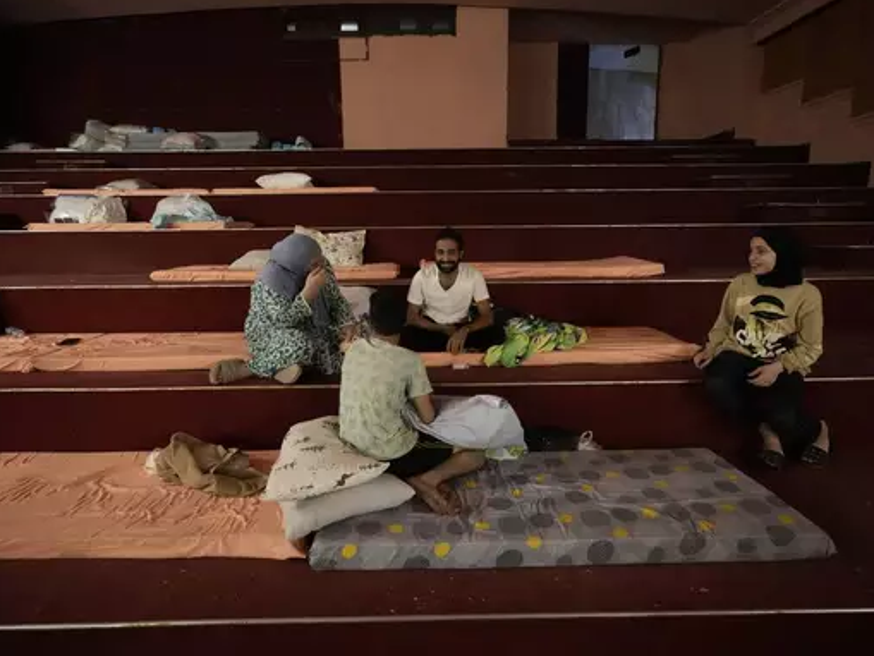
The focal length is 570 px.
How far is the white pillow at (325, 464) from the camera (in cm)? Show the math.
Edges: (262, 494), (387, 463)
Real size ≈ 35.2 cm
Apparent size = sqrt((387 - 262)^2 + (494 - 463)^2) = 129 px
Depth = focal length * real size / apparent size = 570 * 35.2 / 129 = 155.5 cm
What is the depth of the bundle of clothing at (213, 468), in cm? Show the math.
Edges: (151, 452), (265, 487)
Real size ≈ 39.1 cm
Apparent size = sqrt((265 - 151)^2 + (487 - 452)^2) = 119 px
Depth = focal length * real size / apparent size = 570 * 39.1 / 119 = 187.3 cm
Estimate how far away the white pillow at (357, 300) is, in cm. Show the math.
Edges: (340, 289), (375, 289)
Real size ≈ 16.4 cm
Apparent size = 375 - 340 = 35 px
Depth = focal length * real size / apparent size = 570 * 16.4 / 35 = 267.1 cm
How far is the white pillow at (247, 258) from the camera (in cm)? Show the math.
Edges: (231, 262), (265, 262)
Real size ≈ 18.3 cm
Apparent size = 265 - 231 = 34 px
Depth = focal length * real size / apparent size = 570 * 18.3 / 34 = 306.8 cm
